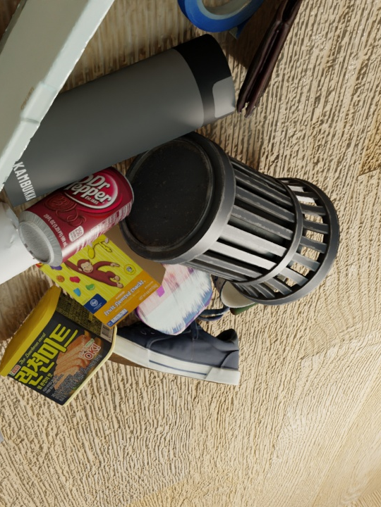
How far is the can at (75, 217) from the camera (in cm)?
64.9
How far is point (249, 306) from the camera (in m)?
1.028
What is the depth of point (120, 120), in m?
0.585
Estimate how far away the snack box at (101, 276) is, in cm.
74.5
